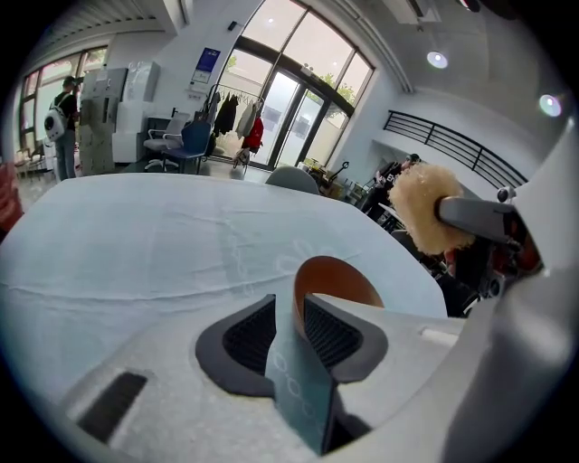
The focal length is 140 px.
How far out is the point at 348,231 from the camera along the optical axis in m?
0.41

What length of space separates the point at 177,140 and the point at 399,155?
5.67 m

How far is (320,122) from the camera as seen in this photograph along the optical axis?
312.3 cm

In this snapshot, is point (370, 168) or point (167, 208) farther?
point (370, 168)

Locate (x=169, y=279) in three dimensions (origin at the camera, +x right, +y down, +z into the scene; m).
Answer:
(-0.128, 0.056, 0.112)

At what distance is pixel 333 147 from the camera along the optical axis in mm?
3724

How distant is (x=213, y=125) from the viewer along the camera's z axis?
6.559 ft

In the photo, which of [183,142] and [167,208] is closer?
[167,208]

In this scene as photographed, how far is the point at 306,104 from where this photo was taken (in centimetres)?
273.9

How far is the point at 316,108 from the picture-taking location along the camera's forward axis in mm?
2872

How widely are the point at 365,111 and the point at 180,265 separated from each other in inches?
198.70

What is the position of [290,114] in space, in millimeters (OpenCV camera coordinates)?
(22, -2764, 2782)

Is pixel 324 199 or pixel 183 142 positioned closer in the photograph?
pixel 324 199

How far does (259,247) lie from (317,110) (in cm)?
419.8

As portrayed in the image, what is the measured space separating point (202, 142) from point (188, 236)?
1.91 meters

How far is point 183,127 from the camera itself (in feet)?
4.54

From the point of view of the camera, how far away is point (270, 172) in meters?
3.49

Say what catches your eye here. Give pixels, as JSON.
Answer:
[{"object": "bowl", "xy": [336, 278]}, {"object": "scrubber", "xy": [422, 205]}]
